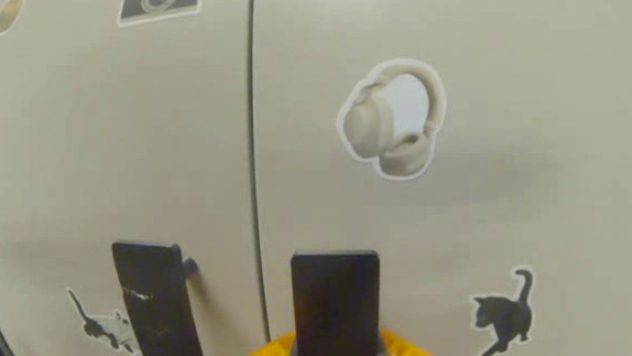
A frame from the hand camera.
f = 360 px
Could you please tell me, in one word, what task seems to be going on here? Opening
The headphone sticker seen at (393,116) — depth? The headphone sticker seen at (393,116) sits 13.2 cm from the camera.
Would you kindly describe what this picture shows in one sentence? A gripper is close to a pale, door-like surface with a vertical seam, decorated with stickers that include headphones and a black cat.
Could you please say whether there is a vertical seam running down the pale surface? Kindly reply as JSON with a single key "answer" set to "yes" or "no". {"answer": "yes"}
